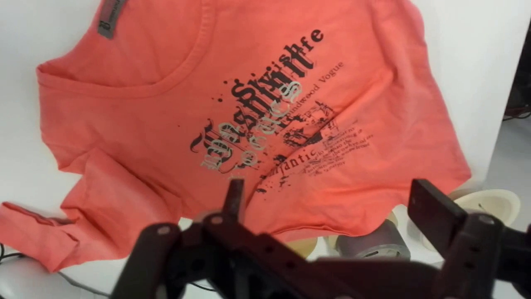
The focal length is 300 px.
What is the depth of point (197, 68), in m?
0.318
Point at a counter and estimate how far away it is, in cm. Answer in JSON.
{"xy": [24, 37], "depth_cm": 28.4}
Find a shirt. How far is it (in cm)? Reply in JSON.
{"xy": [124, 120], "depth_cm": 34.4}
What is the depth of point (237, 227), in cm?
11.1
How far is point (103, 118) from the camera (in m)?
0.341
